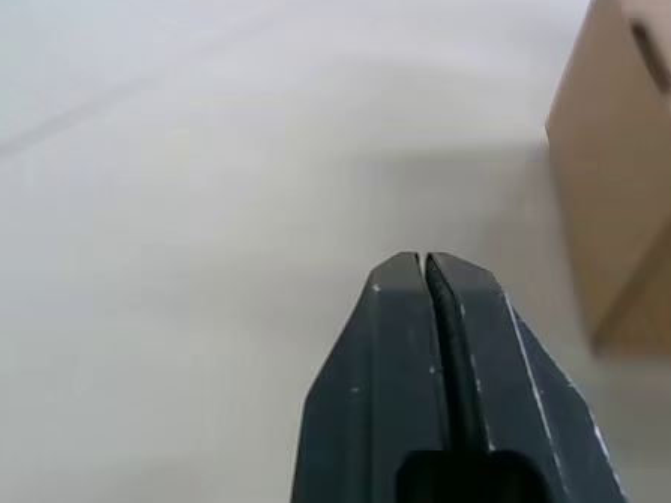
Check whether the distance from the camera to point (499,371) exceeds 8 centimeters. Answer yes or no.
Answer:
No.
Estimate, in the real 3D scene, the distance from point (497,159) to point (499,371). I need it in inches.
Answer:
Approx. 5.1 inches.
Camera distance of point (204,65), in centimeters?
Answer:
Approx. 21.1 centimeters.
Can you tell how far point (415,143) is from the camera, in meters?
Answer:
Approx. 0.185 meters.
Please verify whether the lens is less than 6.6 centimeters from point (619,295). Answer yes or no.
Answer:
No.
